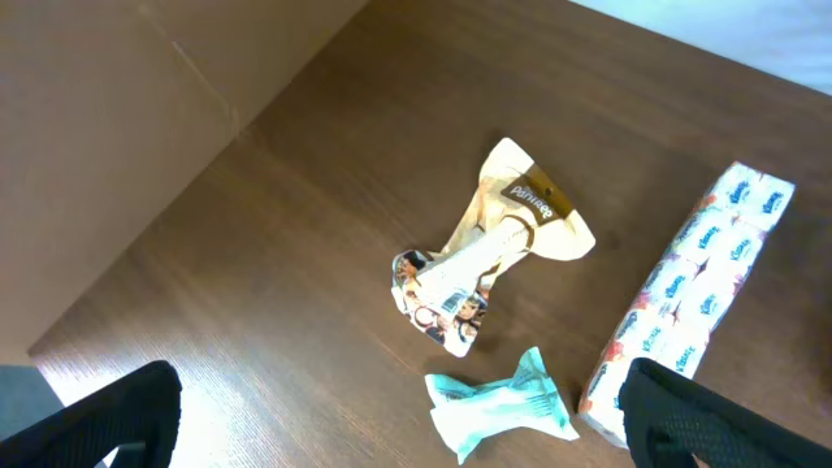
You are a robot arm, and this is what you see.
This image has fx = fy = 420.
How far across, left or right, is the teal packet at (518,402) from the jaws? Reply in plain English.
Looks like 3 inches to the right.
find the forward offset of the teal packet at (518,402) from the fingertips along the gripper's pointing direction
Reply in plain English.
About 8 inches along the axis.
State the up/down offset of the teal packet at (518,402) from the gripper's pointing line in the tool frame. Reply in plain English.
Jog 9 inches down.
